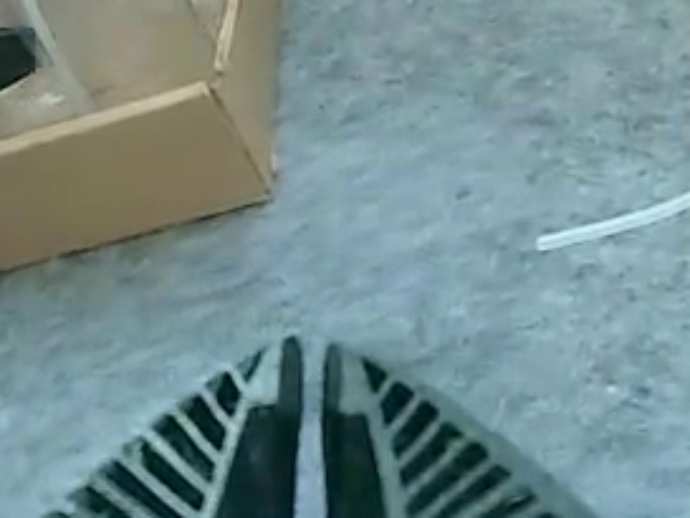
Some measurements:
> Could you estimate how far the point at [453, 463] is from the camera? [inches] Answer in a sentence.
The distance between the lens and the point at [453, 463] is 4.3 inches.
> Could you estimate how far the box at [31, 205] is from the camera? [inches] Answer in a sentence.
The distance between the lens and the box at [31, 205] is 11.5 inches.
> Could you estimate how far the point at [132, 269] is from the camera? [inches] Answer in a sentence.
The distance between the lens and the point at [132, 269] is 11.7 inches.
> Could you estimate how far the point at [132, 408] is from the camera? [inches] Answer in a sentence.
The distance between the lens and the point at [132, 408] is 10.5 inches.
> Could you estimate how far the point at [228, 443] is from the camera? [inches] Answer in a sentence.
The distance between the lens and the point at [228, 443] is 4.4 inches.
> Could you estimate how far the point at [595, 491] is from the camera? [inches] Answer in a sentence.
The distance between the lens and the point at [595, 491] is 8.5 inches.
